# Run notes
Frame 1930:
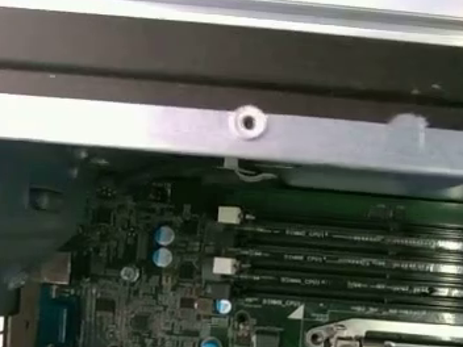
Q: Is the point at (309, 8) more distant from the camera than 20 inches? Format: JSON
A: {"answer": false}
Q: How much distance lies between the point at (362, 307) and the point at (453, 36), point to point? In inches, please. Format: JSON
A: {"answer_in": 5.5}
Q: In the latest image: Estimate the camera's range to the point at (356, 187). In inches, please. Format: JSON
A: {"answer_in": 8.2}
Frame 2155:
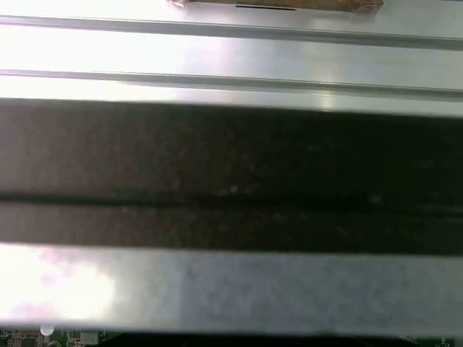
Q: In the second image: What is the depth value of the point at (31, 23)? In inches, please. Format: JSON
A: {"answer_in": 8.0}
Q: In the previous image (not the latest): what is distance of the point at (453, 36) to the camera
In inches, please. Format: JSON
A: {"answer_in": 10.0}
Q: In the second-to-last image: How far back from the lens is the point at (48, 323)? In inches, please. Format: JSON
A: {"answer_in": 8.3}
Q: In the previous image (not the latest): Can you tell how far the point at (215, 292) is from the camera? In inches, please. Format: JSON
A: {"answer_in": 8.0}
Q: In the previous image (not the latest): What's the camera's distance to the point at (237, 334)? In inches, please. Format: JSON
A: {"answer_in": 8.5}
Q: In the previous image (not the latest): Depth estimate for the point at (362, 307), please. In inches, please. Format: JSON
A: {"answer_in": 8.5}
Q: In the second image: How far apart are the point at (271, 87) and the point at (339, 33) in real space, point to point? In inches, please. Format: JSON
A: {"answer_in": 2.6}
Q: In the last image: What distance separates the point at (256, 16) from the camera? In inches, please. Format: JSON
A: {"answer_in": 8.2}
